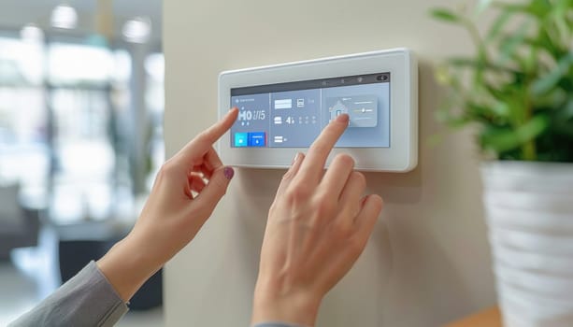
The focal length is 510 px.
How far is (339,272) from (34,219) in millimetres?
4832

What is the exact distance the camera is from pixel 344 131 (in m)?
0.54

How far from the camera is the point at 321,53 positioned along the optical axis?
613mm

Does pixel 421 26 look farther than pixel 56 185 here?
No

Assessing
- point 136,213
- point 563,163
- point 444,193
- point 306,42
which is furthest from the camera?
point 136,213

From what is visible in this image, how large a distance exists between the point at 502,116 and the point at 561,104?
1.3 inches

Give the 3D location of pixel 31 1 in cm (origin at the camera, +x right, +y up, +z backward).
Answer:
(-255, 162, -505)

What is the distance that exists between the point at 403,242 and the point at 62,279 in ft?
10.2

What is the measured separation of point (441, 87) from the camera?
1.68ft

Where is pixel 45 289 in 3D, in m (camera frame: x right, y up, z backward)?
(-1.92, -1.00, -4.03)

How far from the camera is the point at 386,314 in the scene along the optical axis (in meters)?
0.57

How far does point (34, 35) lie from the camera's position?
5.27 metres

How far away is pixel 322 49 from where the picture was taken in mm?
613

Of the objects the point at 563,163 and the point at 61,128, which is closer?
the point at 563,163

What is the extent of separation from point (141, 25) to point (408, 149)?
226 inches

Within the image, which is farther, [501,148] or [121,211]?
[121,211]

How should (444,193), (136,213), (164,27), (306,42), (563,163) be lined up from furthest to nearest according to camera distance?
(136,213) → (164,27) → (306,42) → (444,193) → (563,163)

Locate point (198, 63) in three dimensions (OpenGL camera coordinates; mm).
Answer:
(-134, 152, -771)

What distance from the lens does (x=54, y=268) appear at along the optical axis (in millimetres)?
4555

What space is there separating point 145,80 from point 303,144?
18.6 ft

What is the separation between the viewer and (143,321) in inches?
126

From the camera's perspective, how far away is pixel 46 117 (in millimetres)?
5297

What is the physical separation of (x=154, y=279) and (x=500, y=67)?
2.85 m
